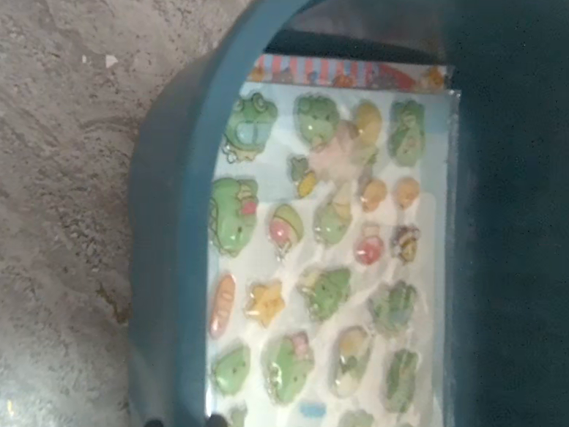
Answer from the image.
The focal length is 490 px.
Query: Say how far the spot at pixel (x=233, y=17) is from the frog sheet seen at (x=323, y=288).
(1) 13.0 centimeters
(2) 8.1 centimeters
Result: 2
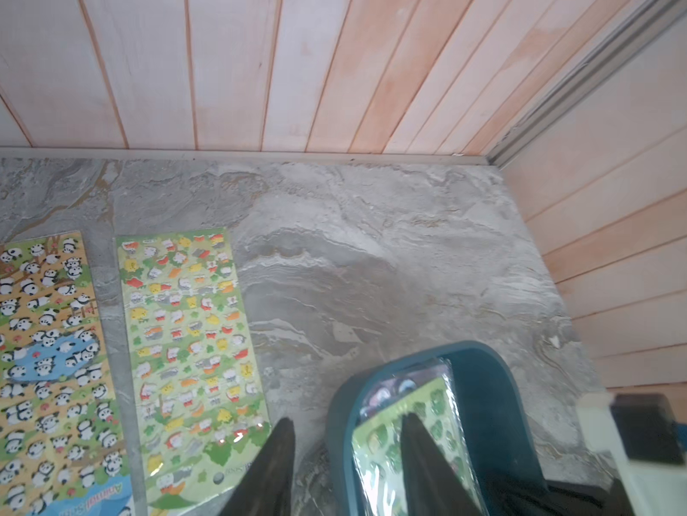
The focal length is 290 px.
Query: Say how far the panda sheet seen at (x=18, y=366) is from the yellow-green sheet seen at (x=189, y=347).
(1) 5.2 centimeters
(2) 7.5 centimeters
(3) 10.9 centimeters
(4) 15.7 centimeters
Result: 3
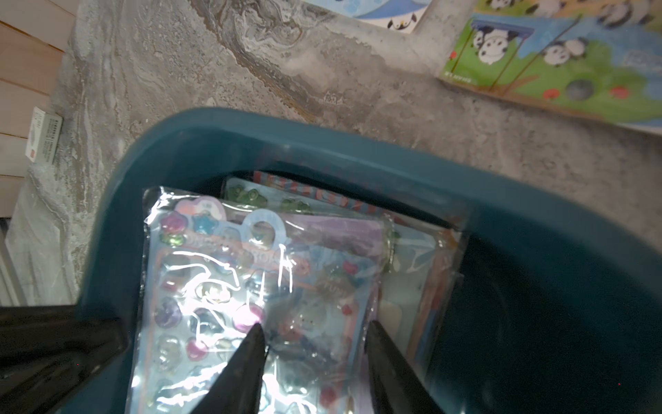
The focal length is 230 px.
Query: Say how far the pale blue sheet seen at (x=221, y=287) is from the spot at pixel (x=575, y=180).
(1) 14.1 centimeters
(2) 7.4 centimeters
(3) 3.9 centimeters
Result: 1
